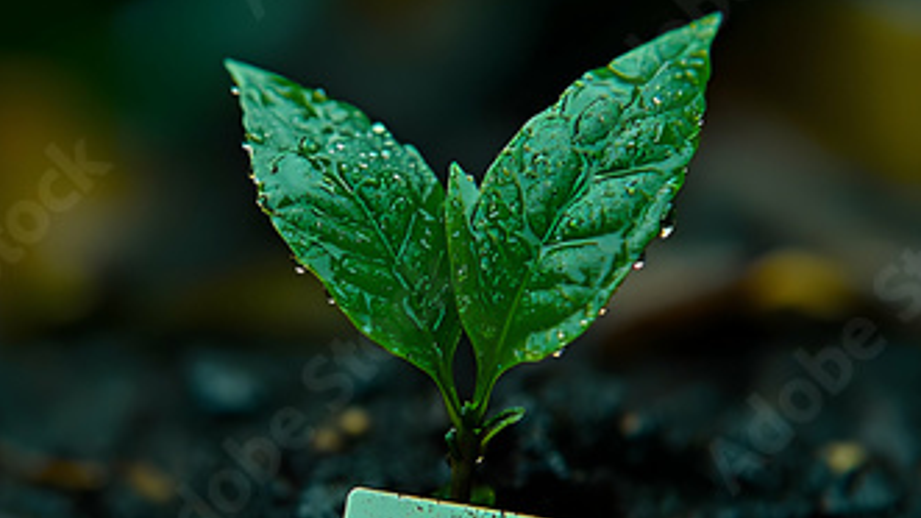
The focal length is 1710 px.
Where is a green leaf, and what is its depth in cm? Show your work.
Location: (577, 201)
Endpoints: (477, 402), (713, 15)
Apparent size = √((713 - 477)² + (402 - 15)²) = 453 px
True size ≈ 5.4 cm
Distance from the camera = focal length × true size / apparent size = 1710 × 5.4 / 453 = 20.4 cm
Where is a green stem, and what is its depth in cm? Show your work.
Location: (466, 455)
Endpoints: (460, 502), (468, 410)
Apparent size = √((468 - 460)² + (502 - 410)²) = 92 px
True size ≈ 1.2 cm
Distance from the camera = focal length × true size / apparent size = 1710 × 1.2 / 92 = 22.3 cm
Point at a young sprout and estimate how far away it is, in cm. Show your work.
Location: (482, 232)
Endpoints: (299, 260), (688, 160)
Apparent size = √((688 - 299)² + (260 - 160)²) = 402 px
True size ≈ 4.9 cm
Distance from the camera = focal length × true size / apparent size = 1710 × 4.9 / 402 = 20.8 cm
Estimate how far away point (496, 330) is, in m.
0.209
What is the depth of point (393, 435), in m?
0.264
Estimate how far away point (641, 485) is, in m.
0.254
